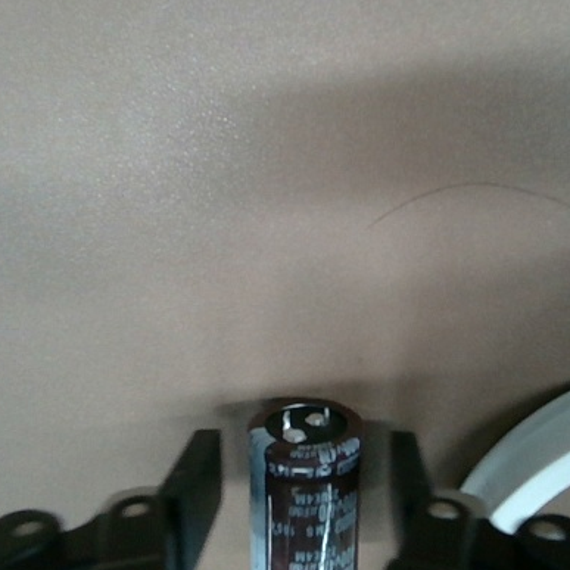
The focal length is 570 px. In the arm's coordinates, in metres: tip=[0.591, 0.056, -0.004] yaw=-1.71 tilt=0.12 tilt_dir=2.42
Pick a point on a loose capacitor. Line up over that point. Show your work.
Loose capacitor: pixel (307, 502)
Spot straight below the gripper: (303, 481)
Offset right in the picture: about 0.005 m
Offset up in the picture: about 0.010 m, ignoring height (the point only appears below the landing spot because of the viewpoint)
Picture right, in the arm's axes = (cos(yaw), sin(yaw)) = (cos(-1.71), sin(-1.71)) = (-0.139, -0.990)
Picture up, in the arm's axes = (-sin(yaw), cos(yaw)) = (0.990, -0.139)
Move = offset right * picture right + offset up * picture up = 0.005 * (-0.139, -0.990) + 0.010 * (0.990, -0.139) = (0.009, -0.006) m
Goal = tip + move = (0.591, 0.056) + (0.009, -0.006) = (0.600, 0.050) m
Length of the move = sqrt(0.009^2 + (-0.006)^2) = 0.011 m
Lined up to begin with (within 0.02 m)? 0.011 < 0.02, so yes
